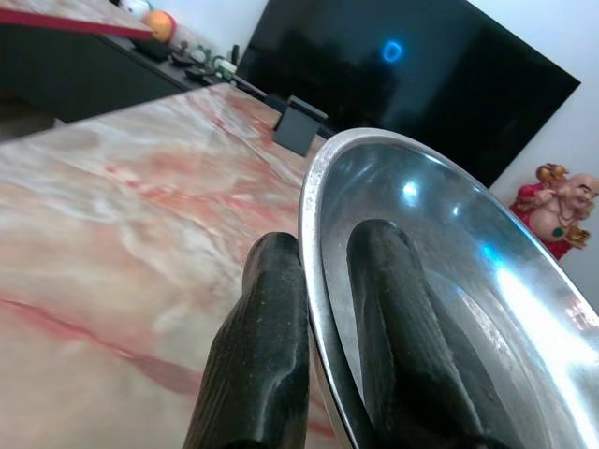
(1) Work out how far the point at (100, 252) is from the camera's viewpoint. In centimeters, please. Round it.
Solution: Approximately 25 cm
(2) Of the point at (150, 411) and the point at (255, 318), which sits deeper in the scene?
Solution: The point at (150, 411)
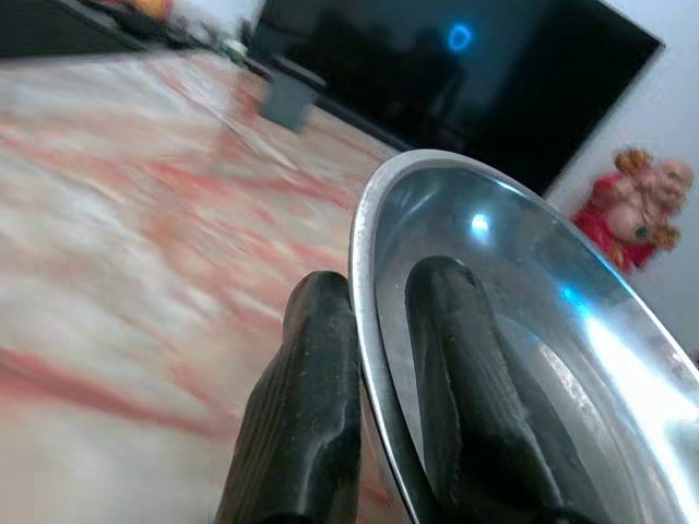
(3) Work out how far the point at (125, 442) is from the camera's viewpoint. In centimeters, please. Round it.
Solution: Approximately 17 cm
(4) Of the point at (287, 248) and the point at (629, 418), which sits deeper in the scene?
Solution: The point at (287, 248)
